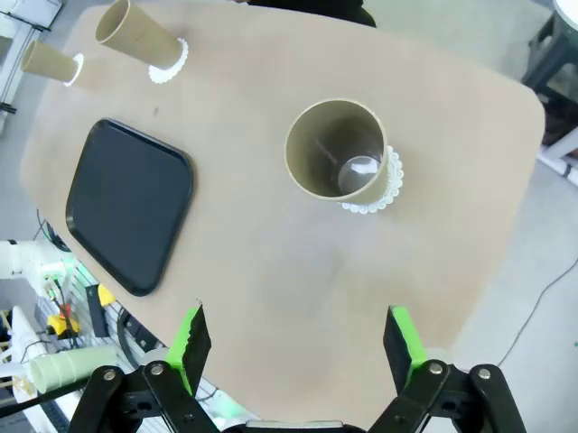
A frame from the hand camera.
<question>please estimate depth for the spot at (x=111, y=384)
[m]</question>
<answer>Approximately 0.085 m.</answer>
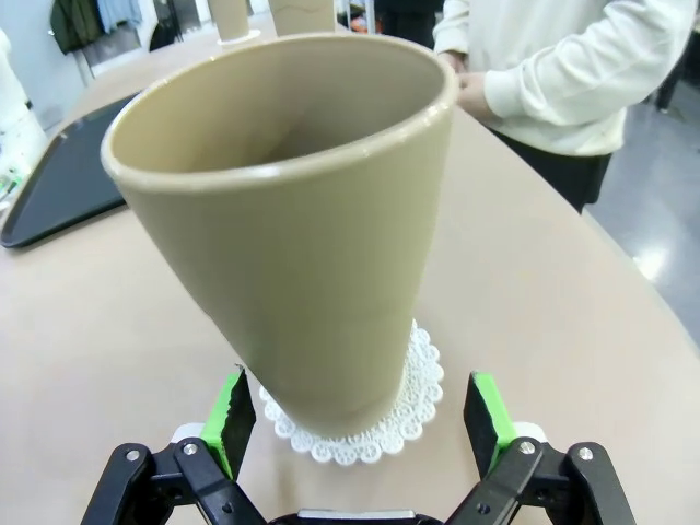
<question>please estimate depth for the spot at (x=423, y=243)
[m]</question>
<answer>Approximately 0.099 m.</answer>
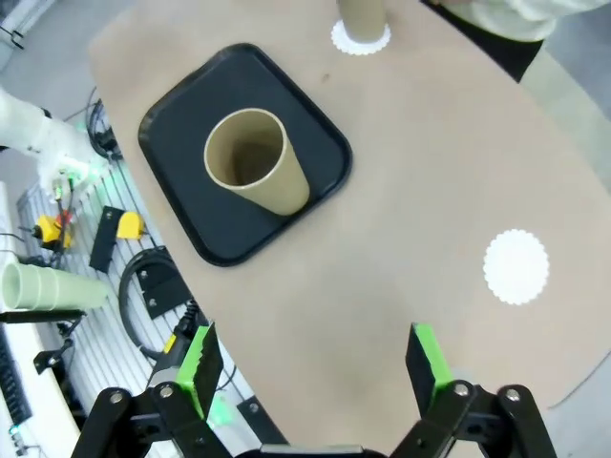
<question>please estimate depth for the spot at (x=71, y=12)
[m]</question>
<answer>Approximately 2.149 m.</answer>
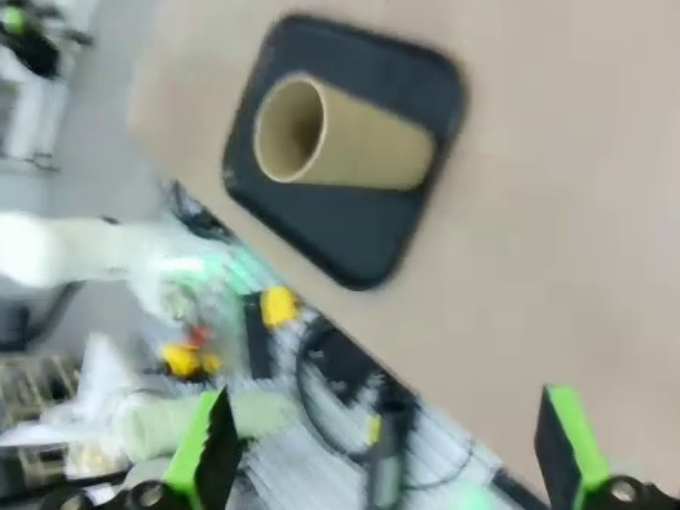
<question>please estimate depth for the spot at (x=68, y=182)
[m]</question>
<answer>Approximately 3.654 m.</answer>
